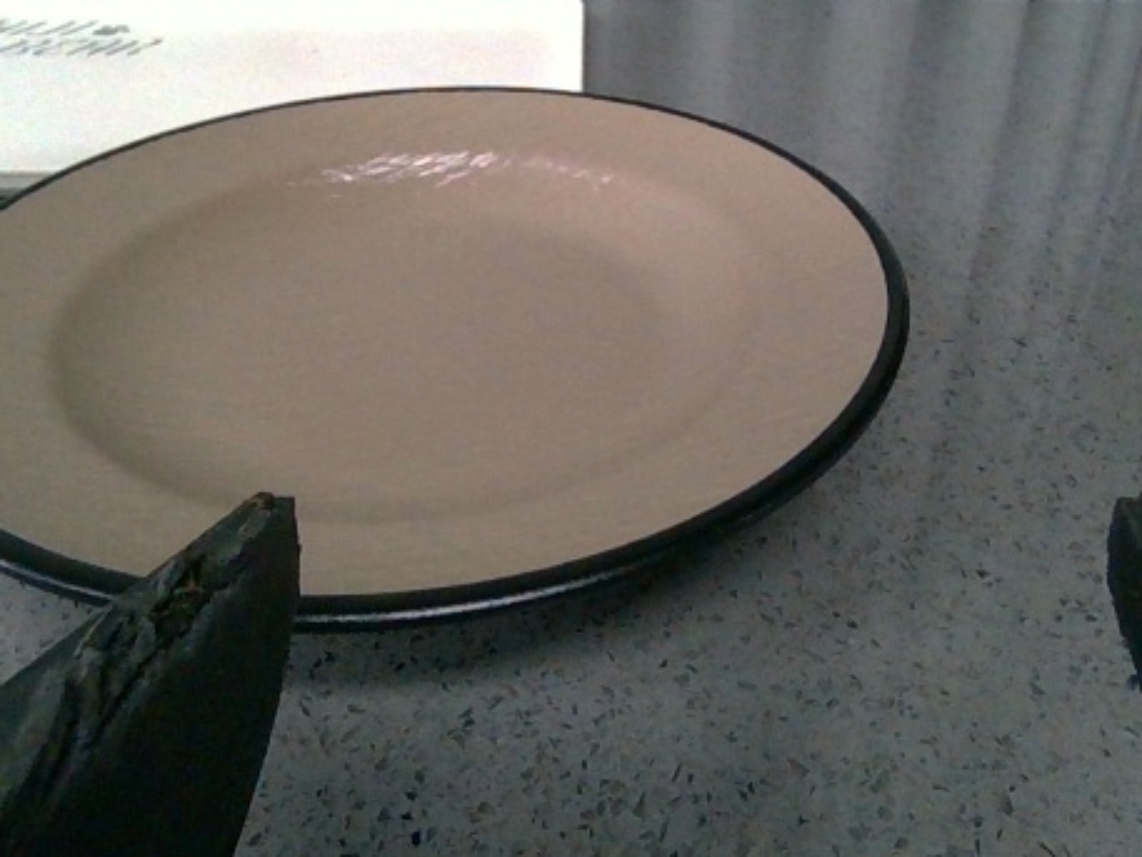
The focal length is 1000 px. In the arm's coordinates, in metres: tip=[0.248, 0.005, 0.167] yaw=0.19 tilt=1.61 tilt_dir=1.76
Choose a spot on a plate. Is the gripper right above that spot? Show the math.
Plate: pixel (401, 316)
Where the gripper would land: below the image
Gap right in the image ≈ -0.066 m
Gap up in the image ≈ 0.164 m
Image right, in the arm's axes = (cos(yaw), sin(yaw)) = (cos(0.19), sin(0.19)) = (0.982, 0.189)
Image up, in the arm's axes = (-sin(yaw), cos(yaw)) = (-0.189, 0.982)
Move = gap right × image right + gap up × image up = -0.066 × (0.982, 0.189) + 0.164 × (-0.189, 0.982) = (-0.096, 0.149) m
New position = tip + move = (0.248, 0.005) + (-0.096, 0.149) = (0.152, 0.154) m
Length of the move = √((-0.096)² + 0.149²) = 0.177 m
Lined up (within 0.02 m)? 0.177 ≥ 0.02, so no
